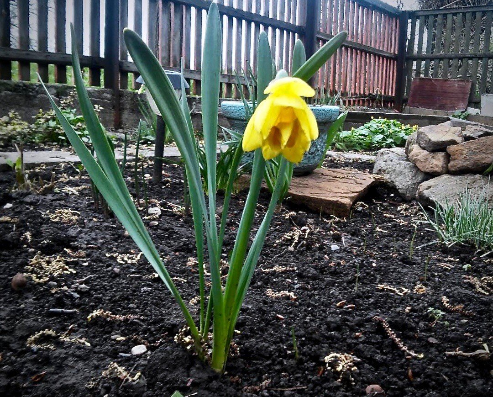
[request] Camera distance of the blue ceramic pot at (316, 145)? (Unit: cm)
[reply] 199.5 cm
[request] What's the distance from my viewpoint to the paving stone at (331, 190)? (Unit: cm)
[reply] 186.9 cm
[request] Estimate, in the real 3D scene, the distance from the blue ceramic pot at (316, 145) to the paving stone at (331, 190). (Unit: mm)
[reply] 185 mm
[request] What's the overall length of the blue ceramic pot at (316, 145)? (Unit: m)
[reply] 0.316 m
